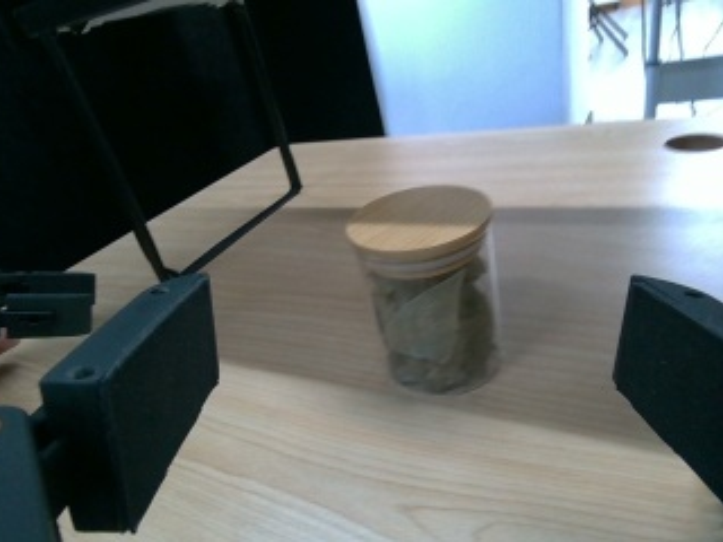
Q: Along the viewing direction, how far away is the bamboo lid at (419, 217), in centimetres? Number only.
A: 22.4
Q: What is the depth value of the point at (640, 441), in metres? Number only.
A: 0.195
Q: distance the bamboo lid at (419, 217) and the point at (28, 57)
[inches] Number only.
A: 49.3
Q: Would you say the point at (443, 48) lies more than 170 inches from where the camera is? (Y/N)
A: N
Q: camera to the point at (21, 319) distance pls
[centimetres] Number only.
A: 26.4
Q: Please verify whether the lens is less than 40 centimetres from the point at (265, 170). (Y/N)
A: N
